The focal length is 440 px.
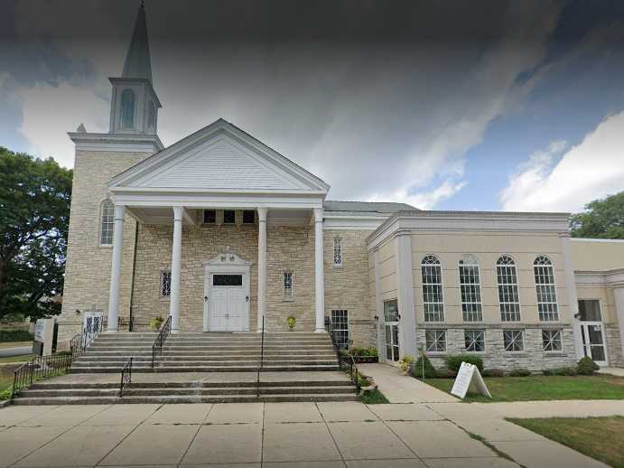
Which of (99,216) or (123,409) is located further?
(99,216)

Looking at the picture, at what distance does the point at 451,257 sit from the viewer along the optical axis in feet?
57.1

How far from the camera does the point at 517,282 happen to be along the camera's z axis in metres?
17.5

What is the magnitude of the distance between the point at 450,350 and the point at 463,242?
4255mm

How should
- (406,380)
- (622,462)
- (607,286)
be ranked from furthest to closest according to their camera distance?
(607,286), (406,380), (622,462)

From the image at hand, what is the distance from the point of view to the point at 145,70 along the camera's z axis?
20.8 metres

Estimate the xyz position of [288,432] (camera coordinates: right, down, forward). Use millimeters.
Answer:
(-462, 3902, 8664)

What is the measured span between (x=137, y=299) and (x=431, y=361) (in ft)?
44.2

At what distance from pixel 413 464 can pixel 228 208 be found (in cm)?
1376

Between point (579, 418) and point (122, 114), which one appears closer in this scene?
point (579, 418)

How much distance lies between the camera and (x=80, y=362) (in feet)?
48.6

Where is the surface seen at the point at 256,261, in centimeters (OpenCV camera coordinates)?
(-271, 133, 2133)

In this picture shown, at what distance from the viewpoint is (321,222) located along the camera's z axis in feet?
61.8

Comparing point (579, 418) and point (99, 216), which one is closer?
point (579, 418)

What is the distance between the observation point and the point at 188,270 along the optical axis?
21094mm

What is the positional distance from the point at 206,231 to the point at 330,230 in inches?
251

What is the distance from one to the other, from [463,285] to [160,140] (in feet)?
53.8

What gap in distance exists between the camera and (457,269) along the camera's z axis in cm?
1733

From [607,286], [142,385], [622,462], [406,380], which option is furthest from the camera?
[607,286]

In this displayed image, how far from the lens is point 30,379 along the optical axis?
1319 centimetres

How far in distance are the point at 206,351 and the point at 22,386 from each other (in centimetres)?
543

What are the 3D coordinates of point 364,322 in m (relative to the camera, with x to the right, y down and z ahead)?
(2.63, 4.47, 22.12)

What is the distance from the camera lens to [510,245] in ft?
58.6
